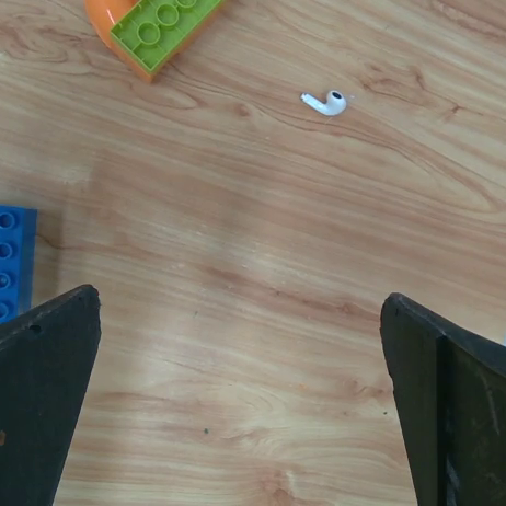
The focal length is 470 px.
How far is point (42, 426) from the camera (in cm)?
10.7
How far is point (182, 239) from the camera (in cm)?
31.4
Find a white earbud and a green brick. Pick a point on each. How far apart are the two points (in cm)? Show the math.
White earbud: pixel (332, 106), depth ≈ 33.4 cm
Green brick: pixel (180, 2), depth ≈ 27.6 cm
Offset in the image plane ≈ 10.9 cm
Depth offset = 33.4 - 27.6 = 5.8 cm
Distance = √(offset in the image plane² + depth offset²) = √(10.9² + 5.8²) = 12.3 cm
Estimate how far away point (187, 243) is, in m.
0.31
